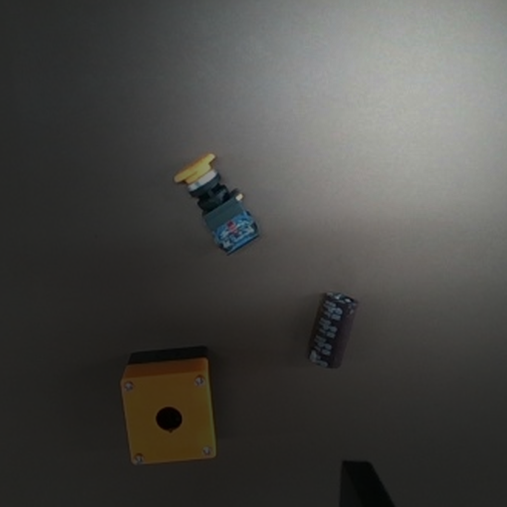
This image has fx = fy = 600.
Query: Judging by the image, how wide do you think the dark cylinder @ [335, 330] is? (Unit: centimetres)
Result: 3.2 cm
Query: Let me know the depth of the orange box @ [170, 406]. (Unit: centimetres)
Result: 48.7 cm
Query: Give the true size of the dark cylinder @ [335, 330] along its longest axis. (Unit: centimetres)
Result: 6.5 cm
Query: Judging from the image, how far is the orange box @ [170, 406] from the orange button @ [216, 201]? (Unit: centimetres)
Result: 17.1 cm
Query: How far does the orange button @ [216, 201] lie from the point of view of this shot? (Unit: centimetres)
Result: 48.7 cm
